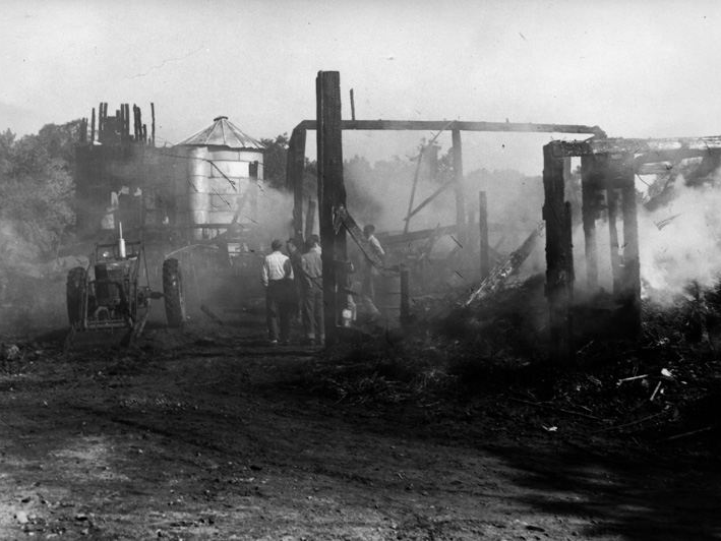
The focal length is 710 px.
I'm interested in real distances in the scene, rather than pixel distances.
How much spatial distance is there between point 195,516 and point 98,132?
3920cm

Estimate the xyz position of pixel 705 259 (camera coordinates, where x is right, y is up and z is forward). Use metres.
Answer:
(4.48, 0.14, 9.28)

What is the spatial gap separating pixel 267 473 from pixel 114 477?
3.88 feet

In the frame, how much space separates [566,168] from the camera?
1182 centimetres

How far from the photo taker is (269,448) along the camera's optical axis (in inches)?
254

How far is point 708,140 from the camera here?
885 cm

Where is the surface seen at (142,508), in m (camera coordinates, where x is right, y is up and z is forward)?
(-1.45, -1.59, 4.71)

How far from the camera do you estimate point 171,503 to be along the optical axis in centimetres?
485

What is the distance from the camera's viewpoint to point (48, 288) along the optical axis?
2054 centimetres

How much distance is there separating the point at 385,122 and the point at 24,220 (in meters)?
23.0

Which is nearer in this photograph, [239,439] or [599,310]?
[239,439]

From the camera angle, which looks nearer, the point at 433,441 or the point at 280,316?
the point at 433,441

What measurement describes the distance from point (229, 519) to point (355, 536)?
2.75ft

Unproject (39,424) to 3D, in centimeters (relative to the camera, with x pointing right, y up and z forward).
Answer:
(-319, -153, 698)

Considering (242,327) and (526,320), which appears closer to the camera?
(526,320)

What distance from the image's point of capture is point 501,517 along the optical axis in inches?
198

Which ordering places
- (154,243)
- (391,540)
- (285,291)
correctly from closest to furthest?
(391,540) < (285,291) < (154,243)

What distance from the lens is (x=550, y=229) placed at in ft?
28.6

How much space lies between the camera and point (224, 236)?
74.1ft

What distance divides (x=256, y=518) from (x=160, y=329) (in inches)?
383

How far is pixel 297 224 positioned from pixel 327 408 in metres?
7.02

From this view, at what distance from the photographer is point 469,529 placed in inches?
187

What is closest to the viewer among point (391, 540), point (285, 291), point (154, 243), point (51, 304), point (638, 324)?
point (391, 540)
